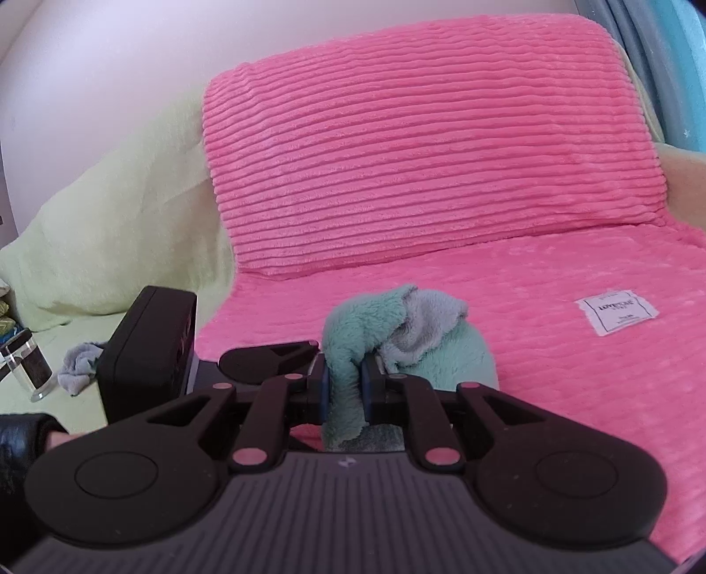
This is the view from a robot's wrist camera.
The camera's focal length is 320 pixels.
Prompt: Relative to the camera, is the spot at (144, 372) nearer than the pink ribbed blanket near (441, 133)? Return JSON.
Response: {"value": true}

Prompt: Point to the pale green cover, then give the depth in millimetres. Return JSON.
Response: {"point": [124, 221], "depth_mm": 692}

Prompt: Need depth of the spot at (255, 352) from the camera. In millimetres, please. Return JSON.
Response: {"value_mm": 250}

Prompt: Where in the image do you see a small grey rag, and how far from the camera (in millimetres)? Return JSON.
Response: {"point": [82, 367], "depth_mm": 434}

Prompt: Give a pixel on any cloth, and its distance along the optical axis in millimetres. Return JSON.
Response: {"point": [353, 340], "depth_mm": 127}

